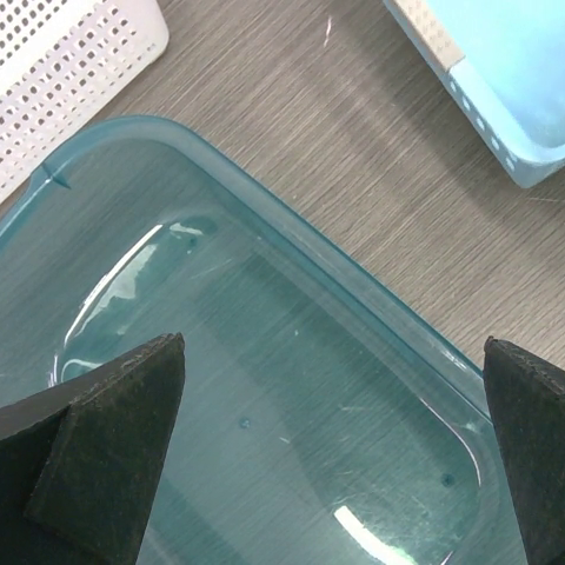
**Question:** Teleop check — nudging the hand 19 in forward, would it still be short of the white basket @ (x=20, y=79)?
**Answer:** no

**Question:** I need to know whether the large container @ (x=332, y=467) is less than 20 in from the hand's fingertips.
**Answer:** yes

**Question:** how far ahead along the gripper direction is the light blue basket @ (x=526, y=61)
**Answer:** 9.5 in

**Question:** How far is the light blue basket @ (x=526, y=61) displaced sideways from the gripper fingers?
**Answer:** right: 4.8 in

